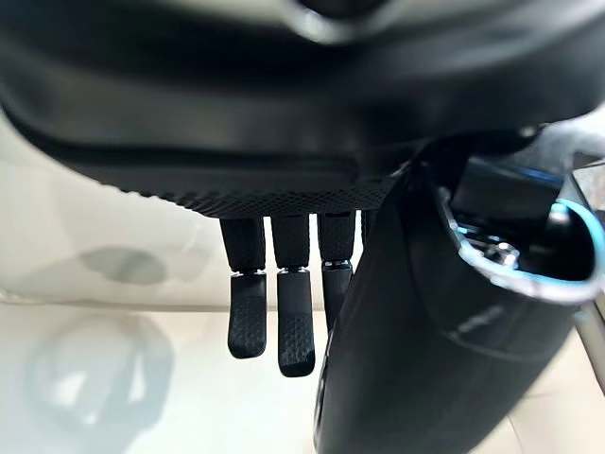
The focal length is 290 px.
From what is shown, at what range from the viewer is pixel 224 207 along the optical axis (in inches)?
3.47

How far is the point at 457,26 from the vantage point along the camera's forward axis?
0.040 metres

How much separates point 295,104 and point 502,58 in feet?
0.103

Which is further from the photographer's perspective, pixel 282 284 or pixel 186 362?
pixel 186 362

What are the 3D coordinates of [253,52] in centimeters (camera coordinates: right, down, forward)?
(-0.9, -2.6, 4.0)

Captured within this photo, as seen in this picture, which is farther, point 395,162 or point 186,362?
point 186,362

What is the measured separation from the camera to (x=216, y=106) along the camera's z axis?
1.82 inches

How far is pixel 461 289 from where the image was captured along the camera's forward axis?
4.9 cm

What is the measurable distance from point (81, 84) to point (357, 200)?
63mm

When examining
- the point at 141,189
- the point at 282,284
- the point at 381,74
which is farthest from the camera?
the point at 282,284

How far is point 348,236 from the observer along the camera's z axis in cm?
12.9

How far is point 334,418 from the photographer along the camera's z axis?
0.269 ft

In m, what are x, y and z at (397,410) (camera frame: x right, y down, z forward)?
(0.018, 0.038, 0.064)

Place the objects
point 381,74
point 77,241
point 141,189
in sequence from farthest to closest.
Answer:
point 77,241
point 141,189
point 381,74

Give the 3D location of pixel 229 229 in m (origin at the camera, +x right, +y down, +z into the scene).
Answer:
(-0.039, -0.004, 0.129)

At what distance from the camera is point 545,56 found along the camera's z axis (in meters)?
0.042

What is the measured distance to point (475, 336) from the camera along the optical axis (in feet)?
0.166

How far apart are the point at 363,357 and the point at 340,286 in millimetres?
64

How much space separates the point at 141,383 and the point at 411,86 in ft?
0.972

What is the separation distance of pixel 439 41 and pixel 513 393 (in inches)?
2.54

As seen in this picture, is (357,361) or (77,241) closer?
(357,361)

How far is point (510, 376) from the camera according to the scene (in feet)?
0.175
